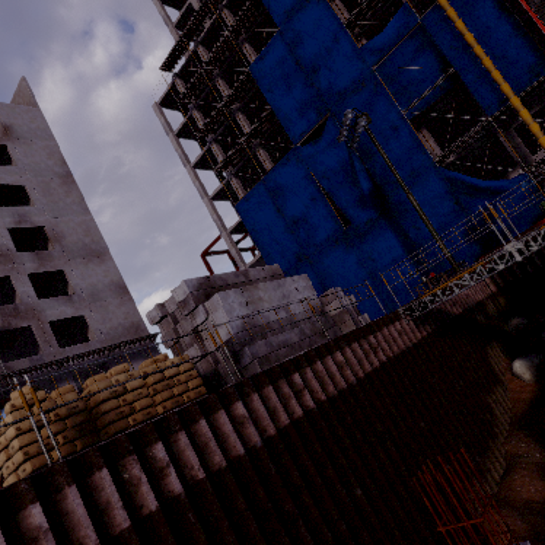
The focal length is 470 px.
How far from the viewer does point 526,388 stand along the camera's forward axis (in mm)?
18567

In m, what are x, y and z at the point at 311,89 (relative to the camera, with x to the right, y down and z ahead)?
(2.97, -13.85, 36.42)

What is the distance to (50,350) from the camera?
31992mm

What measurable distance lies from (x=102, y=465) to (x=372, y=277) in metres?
30.1

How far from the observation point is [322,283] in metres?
37.6

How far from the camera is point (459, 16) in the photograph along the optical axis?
2967cm

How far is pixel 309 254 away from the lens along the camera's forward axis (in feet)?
125

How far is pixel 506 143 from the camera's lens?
30.3 m

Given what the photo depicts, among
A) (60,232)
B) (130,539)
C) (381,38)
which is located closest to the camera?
(130,539)

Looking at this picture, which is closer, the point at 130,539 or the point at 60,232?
the point at 130,539

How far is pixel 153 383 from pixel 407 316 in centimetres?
983

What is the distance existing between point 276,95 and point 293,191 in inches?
305

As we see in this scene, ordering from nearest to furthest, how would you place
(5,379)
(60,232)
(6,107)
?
(5,379)
(60,232)
(6,107)

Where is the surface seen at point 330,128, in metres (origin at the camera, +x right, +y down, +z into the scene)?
(4.34, -10.69, 35.66)

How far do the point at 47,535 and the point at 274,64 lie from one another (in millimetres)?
38056

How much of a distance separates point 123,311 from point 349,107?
2348 centimetres

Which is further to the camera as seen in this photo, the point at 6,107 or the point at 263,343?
the point at 6,107

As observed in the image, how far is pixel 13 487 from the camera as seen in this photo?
19.3 ft

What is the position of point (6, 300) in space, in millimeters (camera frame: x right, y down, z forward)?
(-19883, 2187, 34977)

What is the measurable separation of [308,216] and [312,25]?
45.8ft

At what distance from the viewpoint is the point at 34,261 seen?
34.9 m

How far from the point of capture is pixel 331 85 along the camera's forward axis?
35344 mm

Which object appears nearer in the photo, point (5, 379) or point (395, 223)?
point (5, 379)
